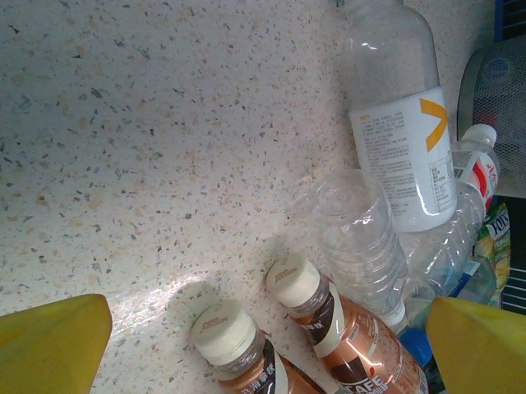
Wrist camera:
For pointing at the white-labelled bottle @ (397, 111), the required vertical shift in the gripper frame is up.
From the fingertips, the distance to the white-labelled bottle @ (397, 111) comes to 0.178 metres.
